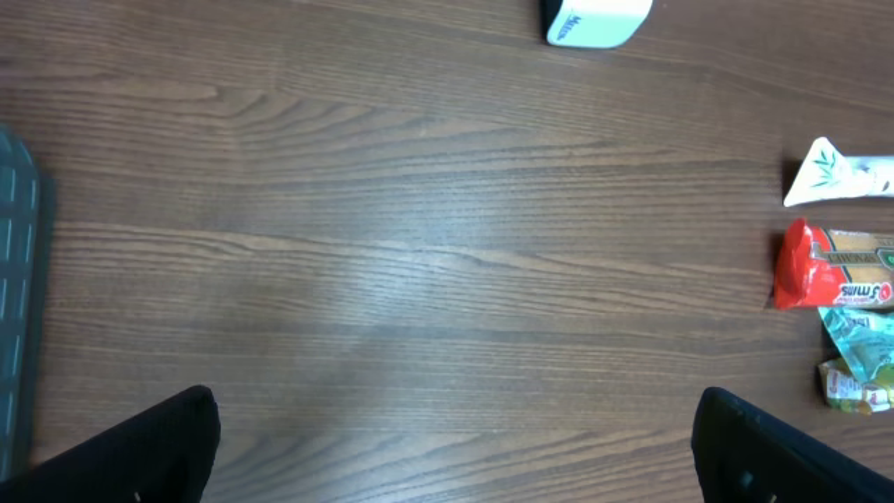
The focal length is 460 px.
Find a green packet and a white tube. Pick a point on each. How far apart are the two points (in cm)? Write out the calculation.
Green packet: pixel (861, 329), depth ≈ 47.4 cm
White tube: pixel (836, 176), depth ≈ 46.5 cm
Gap across the image ≈ 16.3 cm
Depth gap = 47.4 - 46.5 = 0.9 cm
Distance = √(gap across the image² + depth gap²) = √(16.3² + 0.9²) = 16.3 cm
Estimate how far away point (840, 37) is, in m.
0.538
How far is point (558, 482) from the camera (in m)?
0.411
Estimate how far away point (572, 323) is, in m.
0.428
